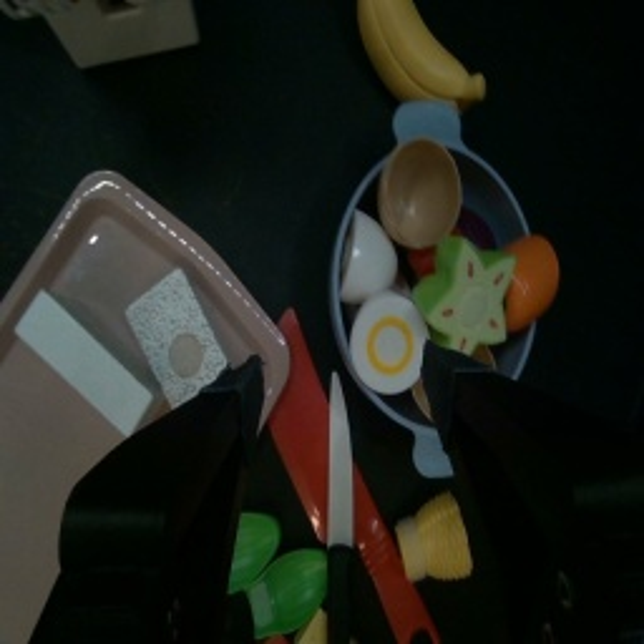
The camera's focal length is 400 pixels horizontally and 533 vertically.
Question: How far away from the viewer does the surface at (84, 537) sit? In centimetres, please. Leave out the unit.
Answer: 7.0

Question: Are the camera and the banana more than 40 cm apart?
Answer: No

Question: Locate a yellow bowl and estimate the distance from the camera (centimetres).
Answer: No yellow bowl visible

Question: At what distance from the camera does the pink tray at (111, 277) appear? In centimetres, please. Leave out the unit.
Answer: 25.5

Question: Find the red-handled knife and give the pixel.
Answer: (335, 479)

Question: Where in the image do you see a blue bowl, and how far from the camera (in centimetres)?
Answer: (486, 192), 25.4 cm

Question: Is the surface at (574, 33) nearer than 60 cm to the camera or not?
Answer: Yes

